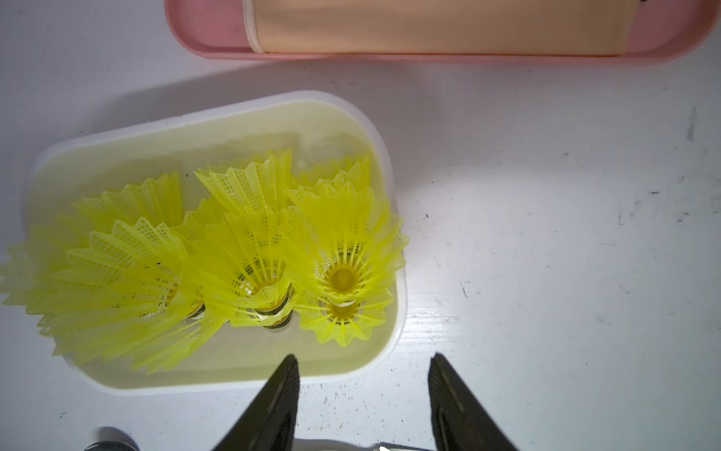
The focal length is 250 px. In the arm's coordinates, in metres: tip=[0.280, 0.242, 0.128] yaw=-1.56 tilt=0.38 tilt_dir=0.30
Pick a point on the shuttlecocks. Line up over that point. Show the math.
Shuttlecocks: pixel (339, 273)
Spot straight below the gripper: (371, 308)
Gap right in the image ≈ -0.019 m
Gap up in the image ≈ 0.018 m
Image right, in the arm's axes = (cos(yaw), sin(yaw)) = (cos(-1.56), sin(-1.56)) = (0.011, -1.000)
Image up, in the arm's axes = (-sin(yaw), cos(yaw)) = (1.000, 0.011)
Move = gap right · image right + gap up · image up = -0.019 · (0.011, -1.000) + 0.018 · (1.000, 0.011) = (0.018, 0.019) m
Target = tip + move = (0.280, 0.242) + (0.018, 0.019) = (0.298, 0.261) m
Length of the move = √(0.018² + 0.019²) = 0.026 m
Lined up before moving (within 0.02 m)? 0.026 ≥ 0.02, so no
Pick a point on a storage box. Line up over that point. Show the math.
Storage box: pixel (312, 97)
Spot straight below the gripper: (371, 308)
Gap right in the image ≈ -0.034 m
Gap up in the image ≈ 0.111 m
Image right, in the arm's axes = (cos(yaw), sin(yaw)) = (cos(-1.56), sin(-1.56)) = (0.011, -1.000)
Image up, in the arm's axes = (-sin(yaw), cos(yaw)) = (1.000, 0.011)
Move = gap right · image right + gap up · image up = -0.034 · (0.011, -1.000) + 0.111 · (1.000, 0.011) = (0.111, 0.035) m
Target = tip + move = (0.280, 0.242) + (0.111, 0.035) = (0.391, 0.277) m
Length of the move = √(0.111² + 0.035²) = 0.116 m
Lined up before moving (within 0.02 m)? 0.116 ≥ 0.02, so no
